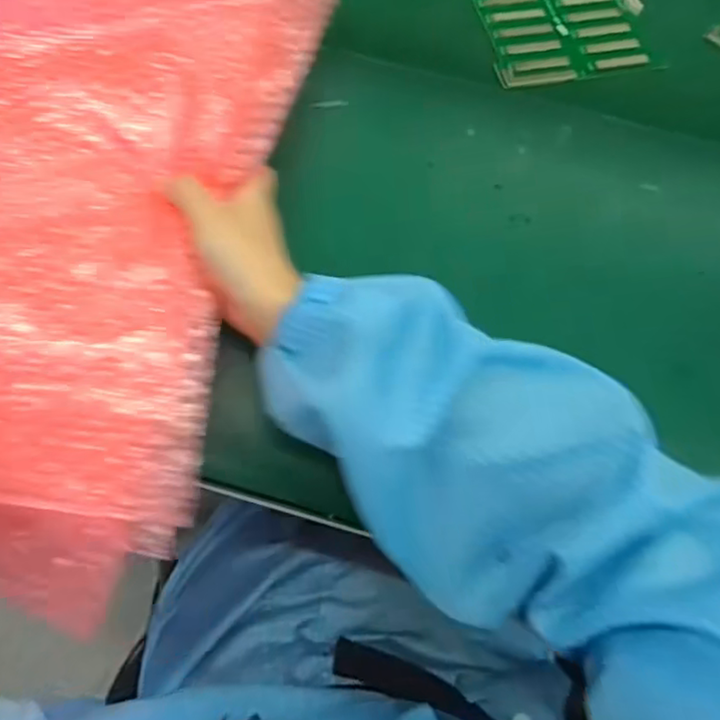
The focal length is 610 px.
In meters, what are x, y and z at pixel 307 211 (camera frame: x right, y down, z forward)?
(-0.049, -0.132, 0.514)

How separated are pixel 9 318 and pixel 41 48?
7.32 inches

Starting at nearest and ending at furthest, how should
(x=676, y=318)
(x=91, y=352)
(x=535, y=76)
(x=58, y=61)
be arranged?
(x=91, y=352) < (x=58, y=61) < (x=535, y=76) < (x=676, y=318)

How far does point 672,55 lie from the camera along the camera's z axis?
61.4 centimetres

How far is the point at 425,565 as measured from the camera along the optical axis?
1.151 ft

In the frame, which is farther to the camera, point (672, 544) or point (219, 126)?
point (219, 126)

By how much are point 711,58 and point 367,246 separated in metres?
0.383

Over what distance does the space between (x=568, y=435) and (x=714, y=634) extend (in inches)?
3.42

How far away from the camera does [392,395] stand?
0.309 m

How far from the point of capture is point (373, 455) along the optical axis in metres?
0.309

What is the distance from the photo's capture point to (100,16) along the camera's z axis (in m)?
0.345

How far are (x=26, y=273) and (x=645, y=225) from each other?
497 mm

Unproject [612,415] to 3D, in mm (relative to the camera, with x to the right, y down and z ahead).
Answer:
(118, 22, 328)

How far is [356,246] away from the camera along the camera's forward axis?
1.710ft

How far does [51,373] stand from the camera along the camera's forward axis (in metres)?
0.294

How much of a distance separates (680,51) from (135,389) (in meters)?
0.617

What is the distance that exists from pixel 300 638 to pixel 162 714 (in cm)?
19.0

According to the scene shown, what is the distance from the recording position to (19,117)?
1.081 feet

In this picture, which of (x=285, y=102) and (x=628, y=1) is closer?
(x=285, y=102)

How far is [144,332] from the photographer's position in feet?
1.012

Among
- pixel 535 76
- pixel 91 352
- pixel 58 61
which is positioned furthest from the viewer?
pixel 535 76

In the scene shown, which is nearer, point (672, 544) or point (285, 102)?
point (672, 544)

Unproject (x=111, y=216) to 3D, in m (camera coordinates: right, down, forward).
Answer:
(-0.148, -0.085, 0.331)
